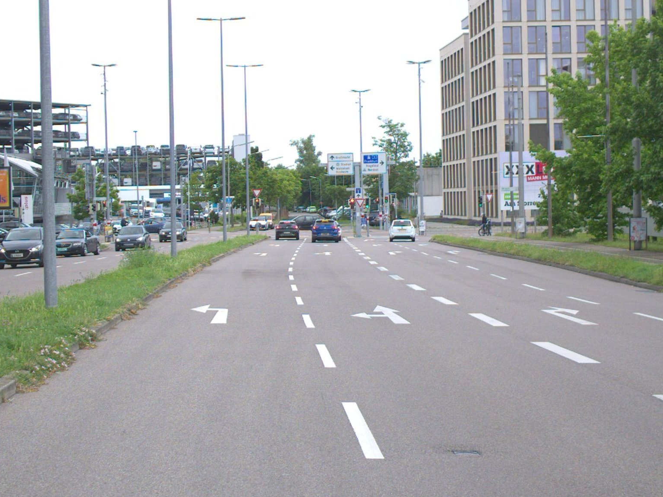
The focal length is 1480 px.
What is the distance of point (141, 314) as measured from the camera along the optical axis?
76.6ft

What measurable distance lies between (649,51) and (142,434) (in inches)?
1859

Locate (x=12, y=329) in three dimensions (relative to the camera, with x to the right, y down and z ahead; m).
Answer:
(-3.85, 0.97, 17.76)

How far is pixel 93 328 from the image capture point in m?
18.4

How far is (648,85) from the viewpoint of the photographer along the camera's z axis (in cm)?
5699

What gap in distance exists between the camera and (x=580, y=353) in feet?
57.9

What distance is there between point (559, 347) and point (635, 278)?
2123 centimetres

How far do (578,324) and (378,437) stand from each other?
491 inches

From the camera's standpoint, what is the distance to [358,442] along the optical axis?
10.2 meters

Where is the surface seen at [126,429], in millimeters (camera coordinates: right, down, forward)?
(-1484, 1305, 10694)

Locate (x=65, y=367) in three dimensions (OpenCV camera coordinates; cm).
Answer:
(-266, 118, 1469)

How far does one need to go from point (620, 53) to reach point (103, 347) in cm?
5051

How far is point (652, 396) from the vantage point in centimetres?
1327

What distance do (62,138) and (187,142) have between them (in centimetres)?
2753

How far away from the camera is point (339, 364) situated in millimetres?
15851

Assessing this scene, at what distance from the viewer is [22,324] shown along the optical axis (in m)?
18.0

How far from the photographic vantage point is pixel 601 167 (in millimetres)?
67594

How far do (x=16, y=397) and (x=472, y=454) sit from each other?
4161 mm
